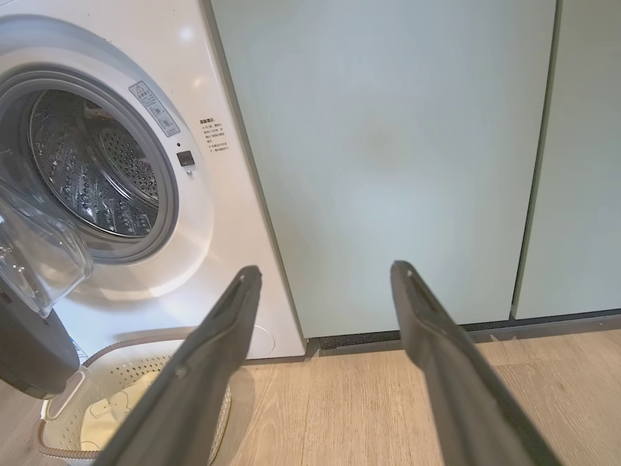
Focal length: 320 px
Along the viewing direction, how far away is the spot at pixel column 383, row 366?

0.676 m

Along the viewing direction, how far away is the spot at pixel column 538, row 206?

0.481 m

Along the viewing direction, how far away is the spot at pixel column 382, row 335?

0.682 m

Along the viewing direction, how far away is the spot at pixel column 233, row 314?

0.088 m

